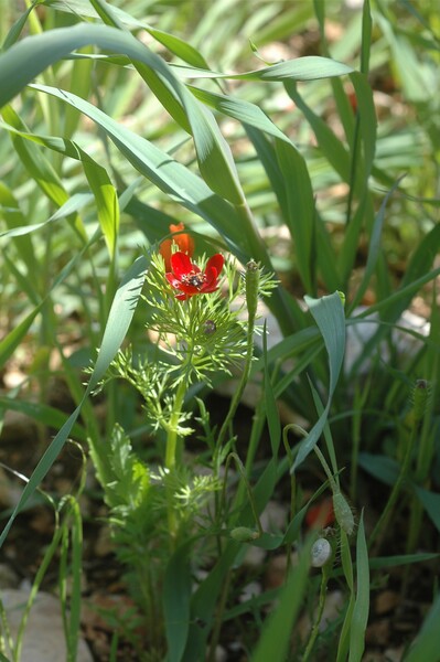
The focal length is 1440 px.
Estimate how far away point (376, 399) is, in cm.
68.5
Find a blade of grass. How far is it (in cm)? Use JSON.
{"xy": [335, 359], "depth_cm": 49.0}
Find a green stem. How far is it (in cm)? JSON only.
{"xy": [240, 383], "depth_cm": 51.2}
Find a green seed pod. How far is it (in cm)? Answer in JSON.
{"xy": [251, 287], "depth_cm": 48.4}
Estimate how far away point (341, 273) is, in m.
0.67
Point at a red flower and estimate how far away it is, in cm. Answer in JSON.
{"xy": [193, 275], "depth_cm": 51.4}
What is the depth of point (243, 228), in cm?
60.0
